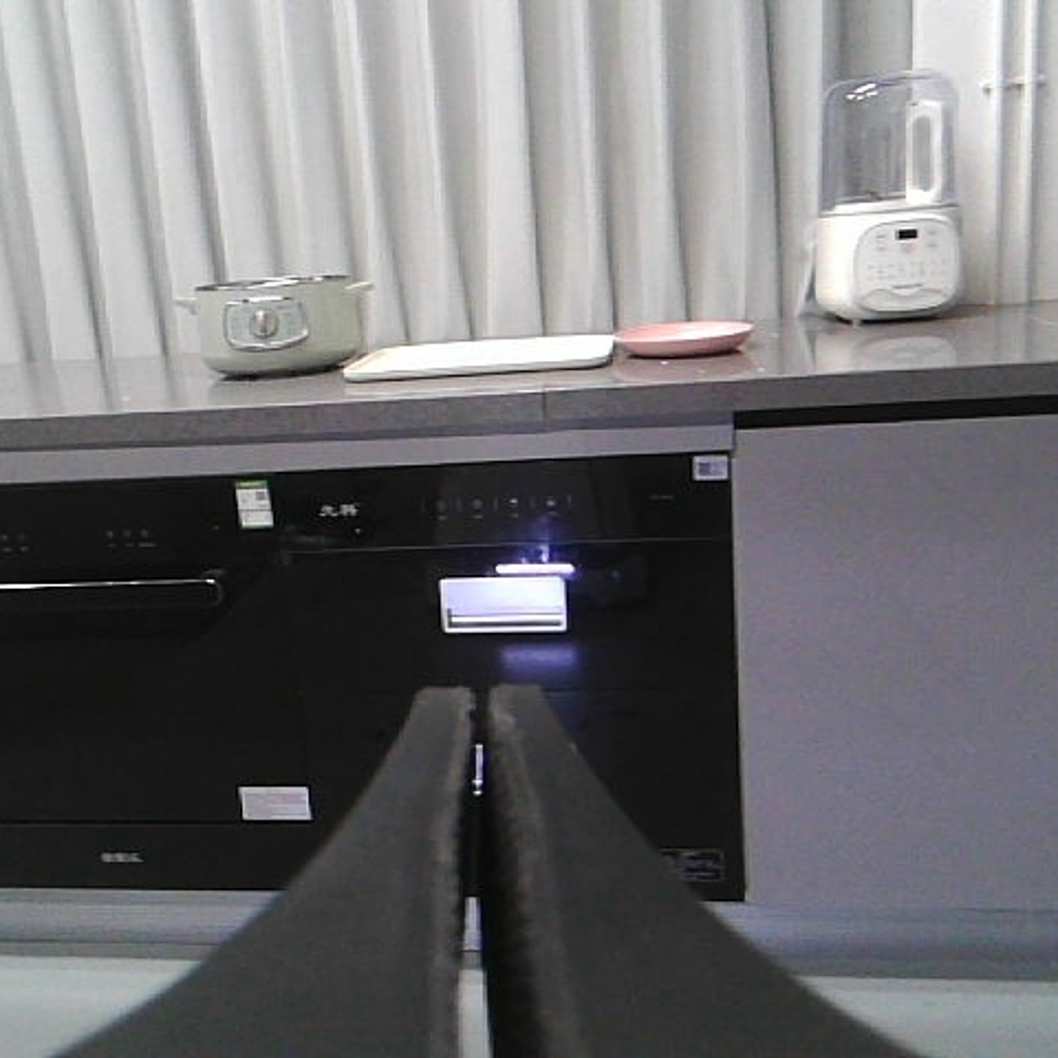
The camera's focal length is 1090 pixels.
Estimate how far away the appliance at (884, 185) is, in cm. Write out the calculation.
Real size ≈ 36.4 cm
Opposite edges: (881, 76), (889, 316)
Apparent size = √((889 - 881)² + (316 - 76)²) = 240 px
Distance = focal length · real size / apparent size = 1090 · 36.4 / 240 = 165.3 cm
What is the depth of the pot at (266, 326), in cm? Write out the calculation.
Real size ≈ 23.8 cm
Opposite edges: (202, 332), (360, 318)
Apparent size = √((360 - 202)² + (332 - 318)²) = 159 px
Distance = focal length · real size / apparent size = 1090 · 23.8 / 159 = 163.2 cm
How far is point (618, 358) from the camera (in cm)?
153.2
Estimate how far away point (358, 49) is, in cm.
186.2
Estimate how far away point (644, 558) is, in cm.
139.6
